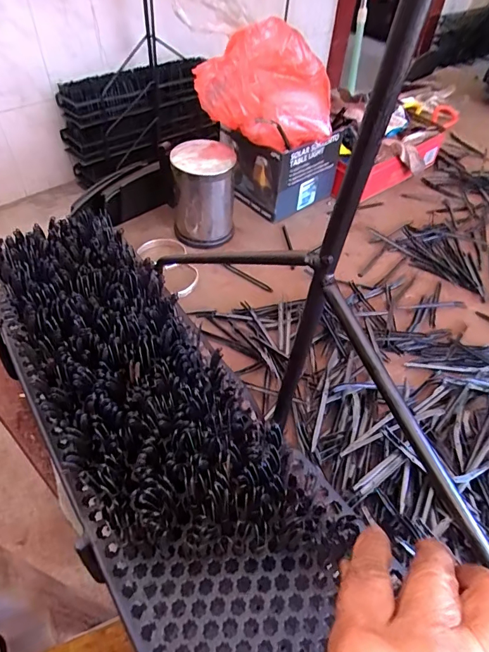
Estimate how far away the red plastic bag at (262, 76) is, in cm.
54.8
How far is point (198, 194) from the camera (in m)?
0.526
